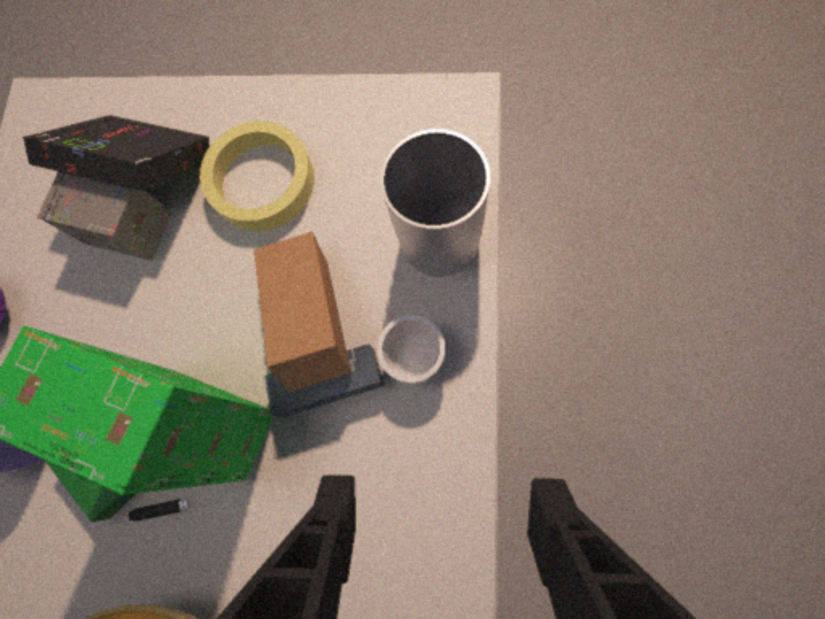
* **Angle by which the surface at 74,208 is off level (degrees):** 0°
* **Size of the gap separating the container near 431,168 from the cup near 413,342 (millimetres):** 44 millimeters
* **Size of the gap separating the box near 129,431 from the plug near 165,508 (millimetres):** 30 millimeters
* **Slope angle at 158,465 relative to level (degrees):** 90°
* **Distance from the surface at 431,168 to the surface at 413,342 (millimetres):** 141 millimeters
